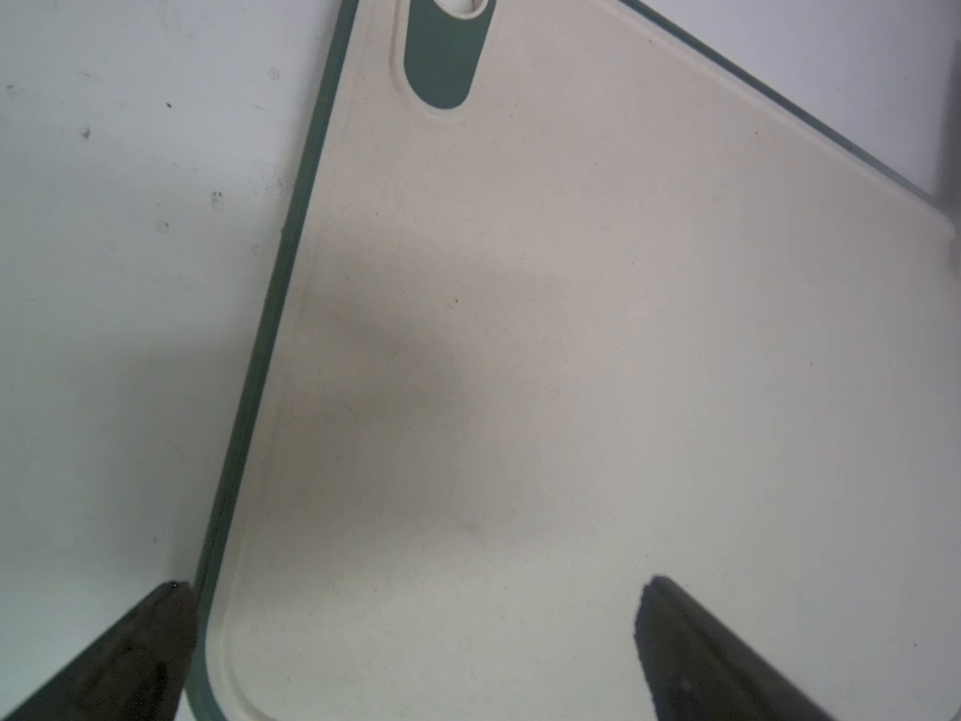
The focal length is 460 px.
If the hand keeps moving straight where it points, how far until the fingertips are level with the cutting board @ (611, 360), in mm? 98 millimetres
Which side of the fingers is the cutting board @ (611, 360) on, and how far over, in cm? 8 centimetres right
